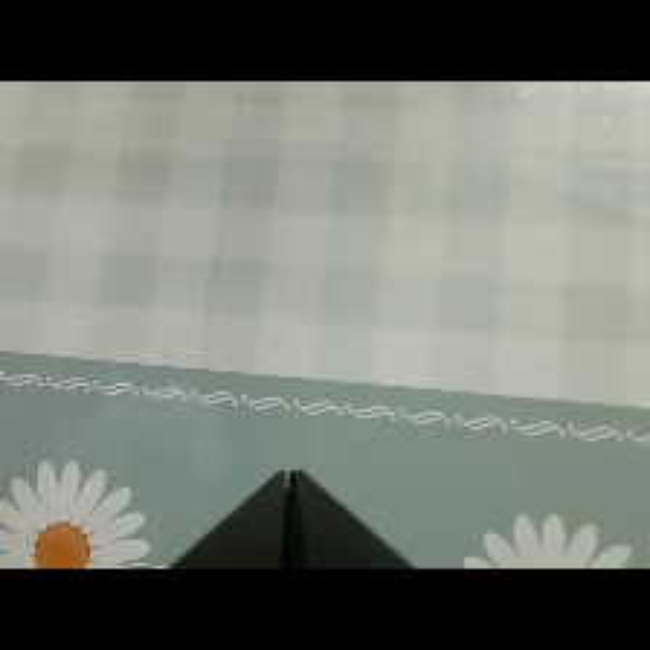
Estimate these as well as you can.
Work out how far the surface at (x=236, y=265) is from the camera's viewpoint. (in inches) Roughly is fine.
~19 inches
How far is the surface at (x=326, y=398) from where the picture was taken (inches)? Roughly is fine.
~18 inches
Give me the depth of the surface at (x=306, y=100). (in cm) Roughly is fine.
~49 centimeters
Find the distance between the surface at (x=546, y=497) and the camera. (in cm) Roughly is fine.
~42 centimeters
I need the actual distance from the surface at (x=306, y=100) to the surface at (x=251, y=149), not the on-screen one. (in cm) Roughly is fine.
~5 centimeters
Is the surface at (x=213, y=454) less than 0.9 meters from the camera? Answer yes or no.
yes
